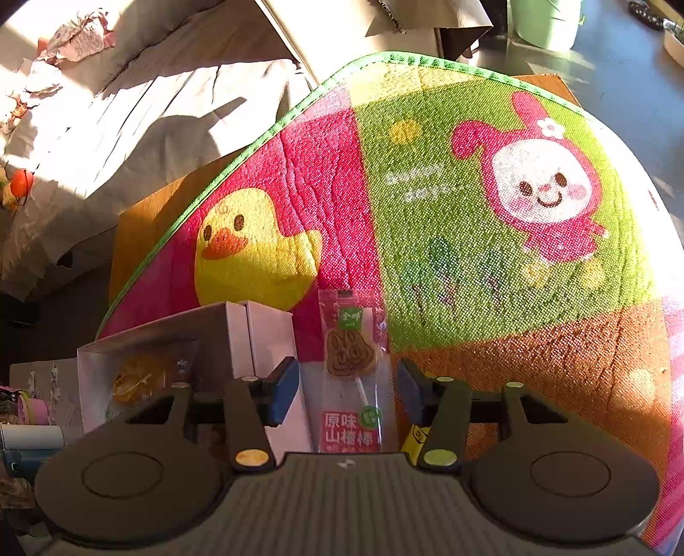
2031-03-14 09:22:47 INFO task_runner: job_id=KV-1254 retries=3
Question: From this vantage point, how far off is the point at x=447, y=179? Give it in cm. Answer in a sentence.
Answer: The distance from the camera to the point at x=447, y=179 comes out to 14.2 cm.

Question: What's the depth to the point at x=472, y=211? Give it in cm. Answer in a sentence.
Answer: The distance from the camera to the point at x=472, y=211 is 13.7 cm.

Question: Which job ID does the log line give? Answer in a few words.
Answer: The job ID is KV-1254.

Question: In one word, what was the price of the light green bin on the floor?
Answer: Unknown

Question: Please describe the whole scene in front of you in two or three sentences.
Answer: A colourful mat with cartoon animals and a green edge covers a wooden surface, with an open box and a clear packet with Chinese writing near my gripper. Behind it is a bed with rumpled pale sheets, and a light green bin stands on the floor. Strong sunlight casts shadows across the room.

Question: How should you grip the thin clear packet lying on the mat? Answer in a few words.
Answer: Gently, by its sealed edge.

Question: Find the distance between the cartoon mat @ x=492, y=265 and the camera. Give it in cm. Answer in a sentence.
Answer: By my estimate, the cartoon mat @ x=492, y=265 is 13.1 cm from the camera.

